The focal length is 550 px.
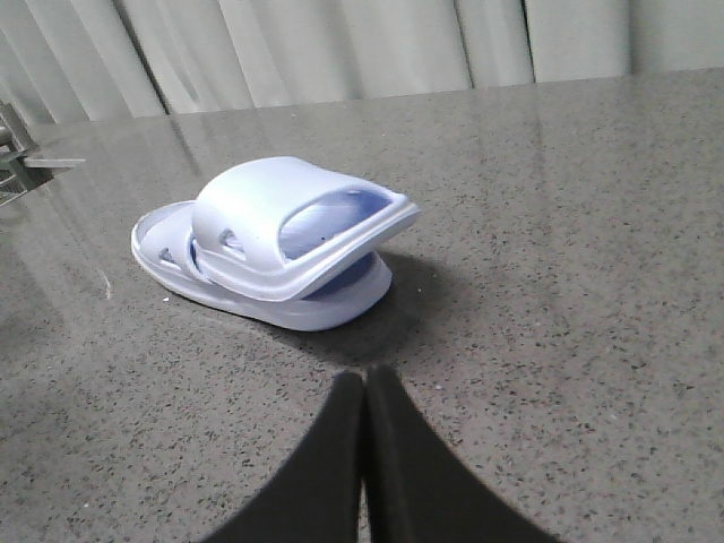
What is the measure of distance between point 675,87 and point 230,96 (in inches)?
24.87

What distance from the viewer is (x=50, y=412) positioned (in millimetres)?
348

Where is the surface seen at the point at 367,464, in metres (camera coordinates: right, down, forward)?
(0.000, 0.033, 0.091)

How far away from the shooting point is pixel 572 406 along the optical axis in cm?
24.4

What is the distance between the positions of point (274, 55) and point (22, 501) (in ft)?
2.12

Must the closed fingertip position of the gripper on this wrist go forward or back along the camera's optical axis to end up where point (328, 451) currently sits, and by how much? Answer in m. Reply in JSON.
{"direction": "back", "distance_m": 0.036}

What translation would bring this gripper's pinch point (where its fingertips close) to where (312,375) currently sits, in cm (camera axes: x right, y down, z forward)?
(-3.1, 3.2, 19.2)

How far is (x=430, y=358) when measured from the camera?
11.59 inches

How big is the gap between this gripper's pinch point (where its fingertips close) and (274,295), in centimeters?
16.7

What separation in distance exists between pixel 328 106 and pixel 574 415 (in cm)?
60.5

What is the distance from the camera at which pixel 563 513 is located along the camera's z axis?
0.21 m

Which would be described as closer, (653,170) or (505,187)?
(653,170)

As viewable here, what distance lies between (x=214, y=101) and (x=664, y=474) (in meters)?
0.86

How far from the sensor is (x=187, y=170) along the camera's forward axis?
69.2cm

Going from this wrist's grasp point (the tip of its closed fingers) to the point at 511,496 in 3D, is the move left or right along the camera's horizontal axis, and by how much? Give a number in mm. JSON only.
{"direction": "right", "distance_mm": 56}

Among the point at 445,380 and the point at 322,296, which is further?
the point at 322,296

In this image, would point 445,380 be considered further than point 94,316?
No

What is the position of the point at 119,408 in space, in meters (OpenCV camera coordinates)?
(-0.147, 0.088, 0.331)

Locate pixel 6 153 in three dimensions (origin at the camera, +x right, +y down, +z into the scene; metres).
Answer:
(-0.664, -0.197, 1.031)

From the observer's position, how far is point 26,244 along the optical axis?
624 mm

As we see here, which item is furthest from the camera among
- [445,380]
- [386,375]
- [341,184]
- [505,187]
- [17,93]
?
[17,93]

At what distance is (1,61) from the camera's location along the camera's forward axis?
3.986ft

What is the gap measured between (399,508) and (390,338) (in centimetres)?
25.0

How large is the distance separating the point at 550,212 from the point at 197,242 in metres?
0.23

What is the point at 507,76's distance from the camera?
62.5 centimetres

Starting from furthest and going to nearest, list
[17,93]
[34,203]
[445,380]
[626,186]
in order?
[17,93] > [34,203] > [626,186] > [445,380]

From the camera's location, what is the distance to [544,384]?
0.850ft
